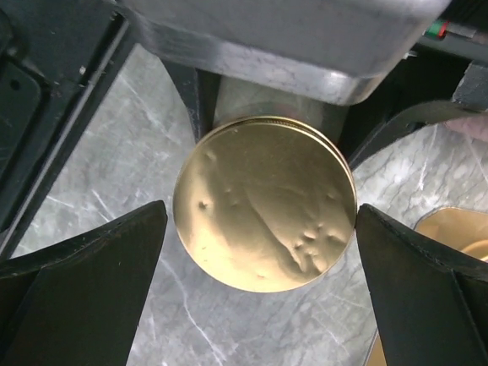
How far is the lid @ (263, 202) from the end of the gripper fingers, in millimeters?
6 millimeters

